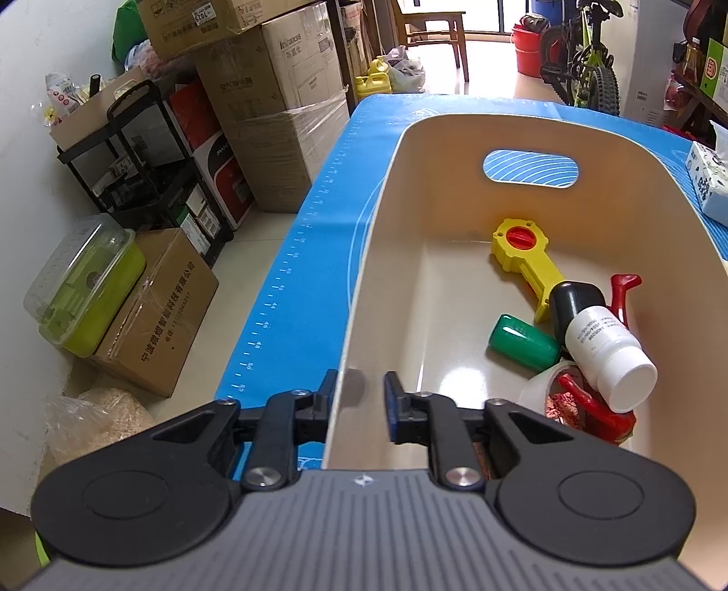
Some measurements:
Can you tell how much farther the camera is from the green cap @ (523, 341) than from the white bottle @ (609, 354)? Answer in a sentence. Relative to the white bottle @ (609, 354), the green cap @ (523, 341) is further back by 7 centimetres.
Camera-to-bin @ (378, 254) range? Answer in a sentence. From the lens, the bin @ (378, 254) is about 16 centimetres away.
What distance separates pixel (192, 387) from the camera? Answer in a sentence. The camera is separated from pixel (192, 387) by 76 centimetres.
